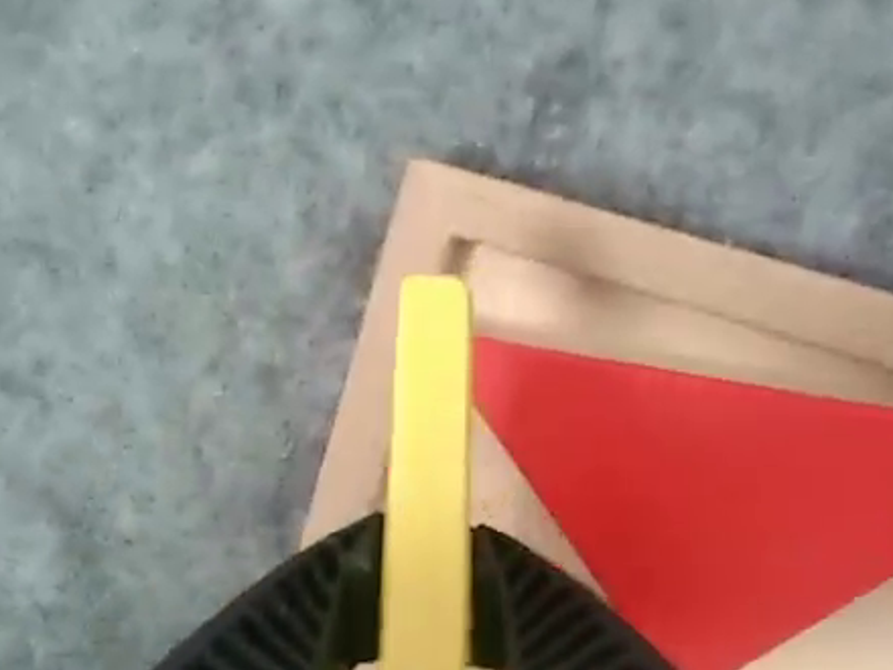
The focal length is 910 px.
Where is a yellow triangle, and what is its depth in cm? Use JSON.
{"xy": [427, 421], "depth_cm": 10.8}
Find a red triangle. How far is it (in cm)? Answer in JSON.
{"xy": [709, 504], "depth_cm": 13.4}
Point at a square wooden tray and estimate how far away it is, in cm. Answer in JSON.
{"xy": [628, 250], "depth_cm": 13.4}
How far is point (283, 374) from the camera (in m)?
0.154
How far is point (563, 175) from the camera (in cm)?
14.4
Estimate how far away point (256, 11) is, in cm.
14.9
